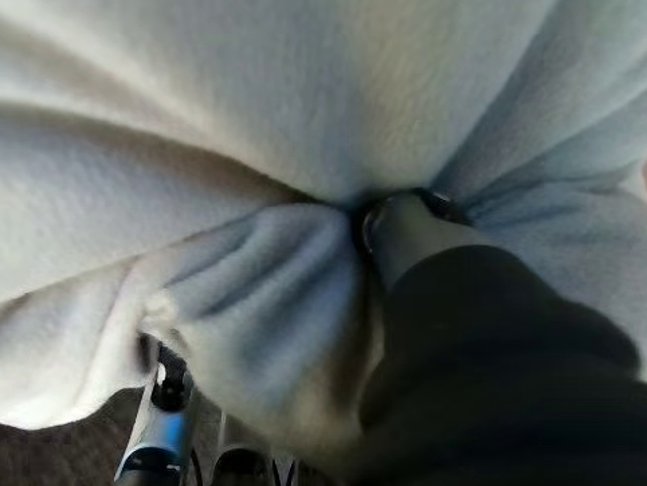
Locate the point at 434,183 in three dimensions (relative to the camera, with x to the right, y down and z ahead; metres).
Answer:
(0.023, -0.012, 0.089)

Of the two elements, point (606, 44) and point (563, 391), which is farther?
point (606, 44)

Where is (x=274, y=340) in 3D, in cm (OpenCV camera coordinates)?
(-0.9, 1.8, 7.4)

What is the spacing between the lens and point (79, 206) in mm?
65

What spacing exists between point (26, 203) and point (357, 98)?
0.06 meters

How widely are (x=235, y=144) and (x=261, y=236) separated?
0.02 metres

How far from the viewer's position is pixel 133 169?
0.222 ft

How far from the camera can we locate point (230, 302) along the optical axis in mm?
73

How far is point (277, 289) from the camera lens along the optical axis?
2.92 inches

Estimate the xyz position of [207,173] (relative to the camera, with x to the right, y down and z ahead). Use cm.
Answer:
(-2.1, -1.2, 7.4)

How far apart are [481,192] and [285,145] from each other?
0.04 metres

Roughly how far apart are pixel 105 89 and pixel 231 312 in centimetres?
4.1

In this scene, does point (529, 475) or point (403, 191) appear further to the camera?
point (403, 191)

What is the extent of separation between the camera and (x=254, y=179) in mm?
78

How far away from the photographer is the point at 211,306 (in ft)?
0.24

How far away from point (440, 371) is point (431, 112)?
0.05 meters

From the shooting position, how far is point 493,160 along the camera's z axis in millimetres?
88

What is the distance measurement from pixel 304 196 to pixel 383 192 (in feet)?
0.06

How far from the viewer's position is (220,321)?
0.07 metres

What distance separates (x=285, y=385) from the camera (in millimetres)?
74
